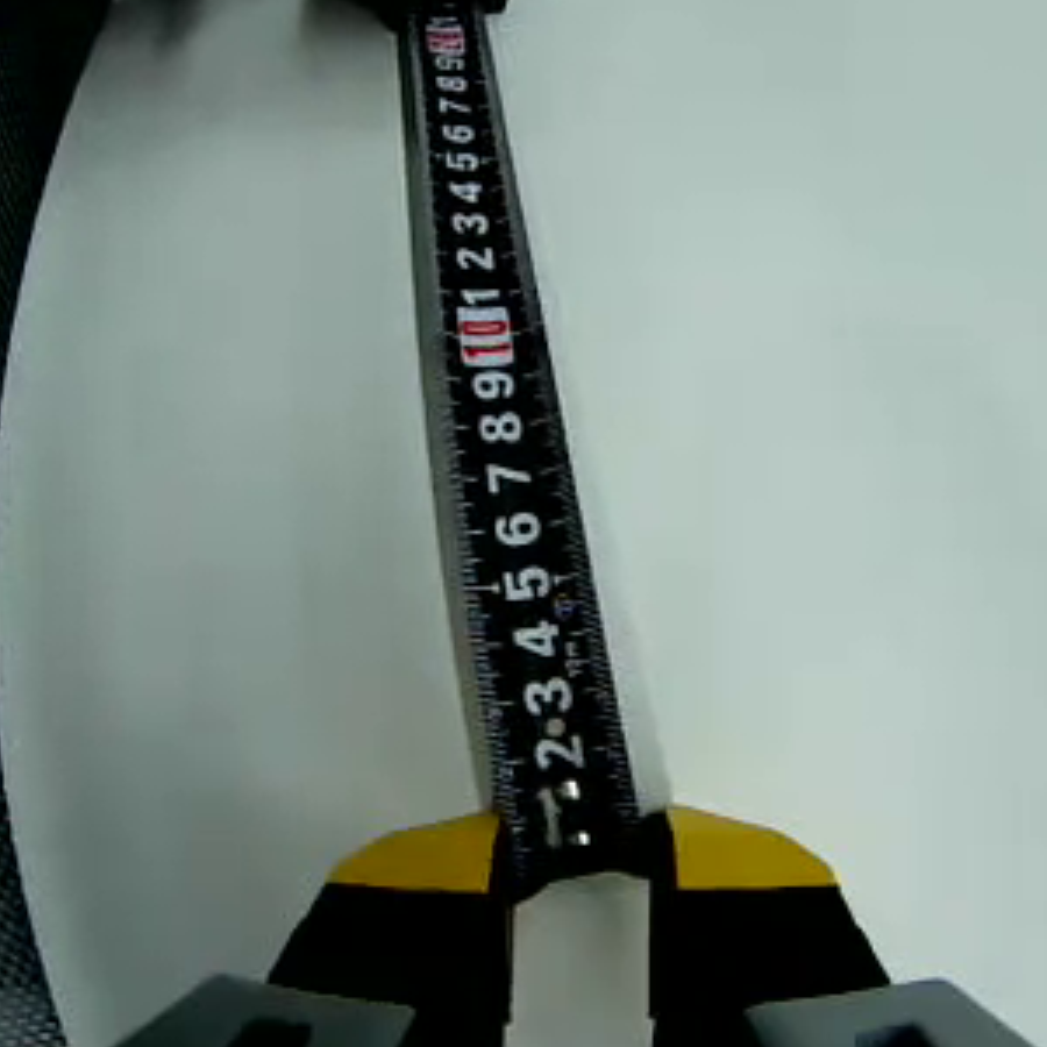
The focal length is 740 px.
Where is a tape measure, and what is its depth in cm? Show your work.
Position in the image: (518, 563)
Edges: (434, 458), (565, 432)
Apparent size = sqrt((565 - 434)**2 + (458 - 432)**2) = 134 px
Real size ~ 2.3 cm
Depth = focal length * real size / apparent size = 740 * 2.3 / 134 = 12.7 cm
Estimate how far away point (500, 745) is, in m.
0.107
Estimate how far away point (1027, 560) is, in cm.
14.0
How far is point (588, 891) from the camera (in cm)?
11.9
